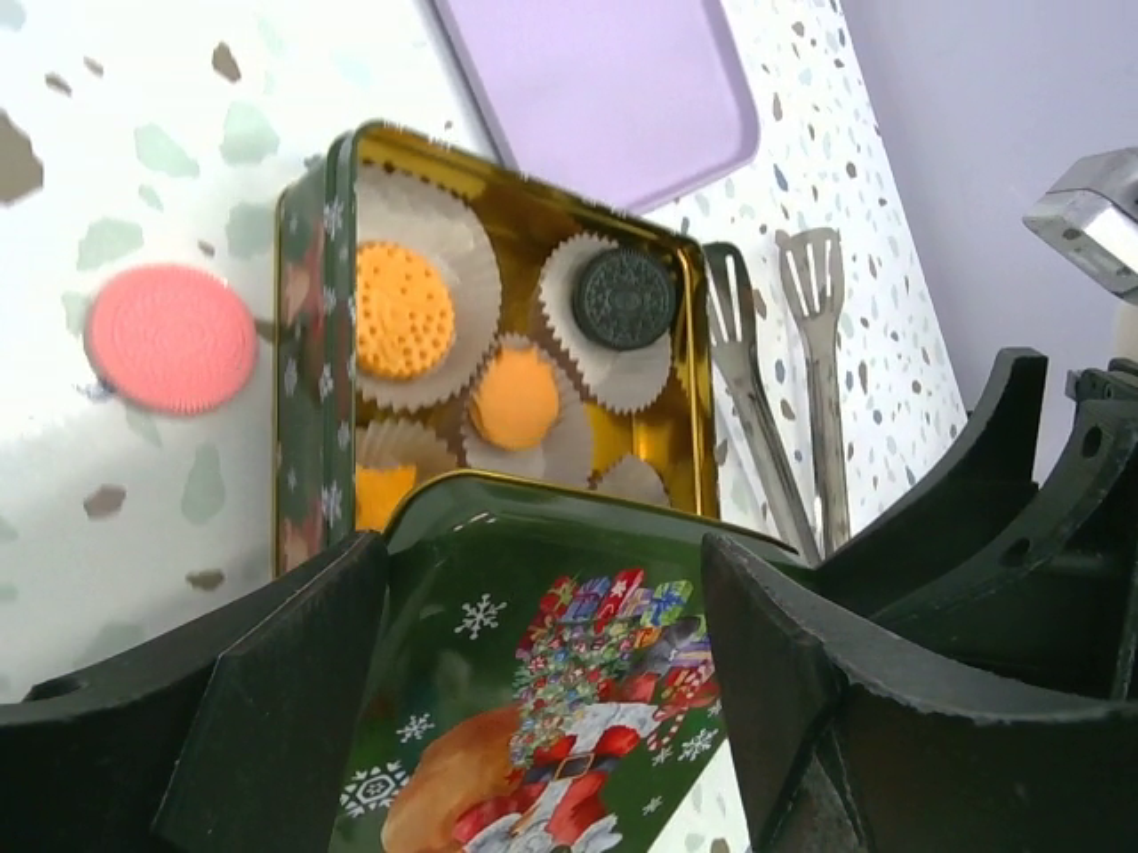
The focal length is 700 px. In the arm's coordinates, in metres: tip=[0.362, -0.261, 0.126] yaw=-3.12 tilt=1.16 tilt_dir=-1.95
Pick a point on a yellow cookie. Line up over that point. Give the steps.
Yellow cookie: pixel (381, 489)
Going straight down, the gripper lands at: (520, 546)
Error right in the image ≈ 0.010 m (as if seen from straight overhead; perspective puts the point's pixel left of the landing spot)
Error up in the image ≈ 0.019 m
Image right, in the arm's axes = (cos(yaw), sin(yaw)) = (cos(-3.12), sin(-3.12)) = (-1.000, -0.022)
Image up, in the arm's axes = (-sin(yaw), cos(yaw)) = (0.022, -1.000)
Move = error right × image right + error up × image up = 0.010 × (-1.000, -0.022) + 0.019 × (0.022, -1.000) = (-0.010, -0.019) m
New position = tip + move = (0.362, -0.261) + (-0.010, -0.019) = (0.352, -0.280) m
Length of the move = √((-0.010)² + (-0.019)²) = 0.021 m
Already lined up (within 0.02 m)? 0.021 ≥ 0.02, so no
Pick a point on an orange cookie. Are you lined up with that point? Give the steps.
Orange cookie: pixel (404, 306)
Going straight down, the gripper lands at: (520, 546)
Error right in the image ≈ 0.015 m (as if seen from straight overhead; perspective puts the point's pixel left of the landing spot)
Error up in the image ≈ 0.083 m
Image right, in the arm's axes = (cos(yaw), sin(yaw)) = (cos(-3.12), sin(-3.12)) = (-1.000, -0.022)
Image up, in the arm's axes = (-sin(yaw), cos(yaw)) = (0.022, -1.000)
Move = error right × image right + error up × image up = 0.015 × (-1.000, -0.022) + 0.083 × (0.022, -1.000) = (-0.013, -0.083) m
New position = tip + move = (0.362, -0.261) + (-0.013, -0.083) = (0.349, -0.344) m
Length of the move = √((-0.013)² + (-0.083)²) = 0.084 m
Lined up (within 0.02 m)? 0.084 ≥ 0.02, so no
